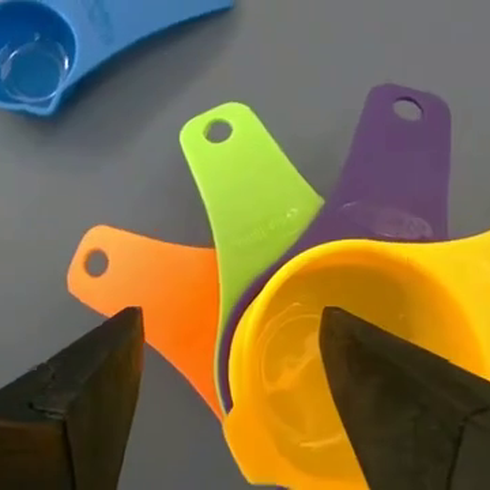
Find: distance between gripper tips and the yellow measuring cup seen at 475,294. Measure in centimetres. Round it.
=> 6 cm
